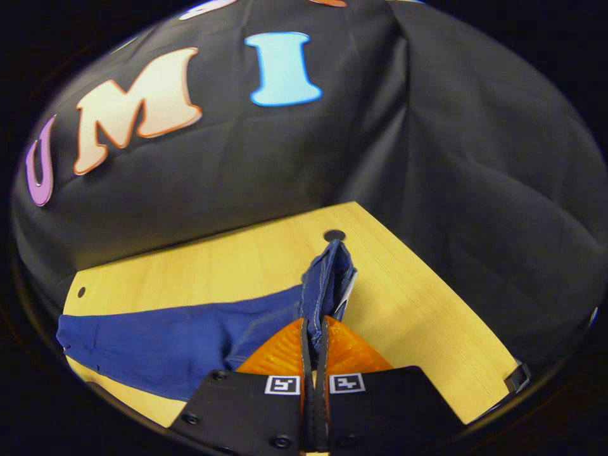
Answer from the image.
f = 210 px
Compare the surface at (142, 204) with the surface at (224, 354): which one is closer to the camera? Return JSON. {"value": "surface at (224, 354)"}
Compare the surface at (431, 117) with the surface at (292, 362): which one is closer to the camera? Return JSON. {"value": "surface at (292, 362)"}
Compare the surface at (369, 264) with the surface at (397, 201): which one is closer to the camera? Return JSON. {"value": "surface at (369, 264)"}
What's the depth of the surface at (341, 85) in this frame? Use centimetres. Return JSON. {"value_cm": 37.3}
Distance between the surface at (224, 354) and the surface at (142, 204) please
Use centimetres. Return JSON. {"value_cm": 40.5}
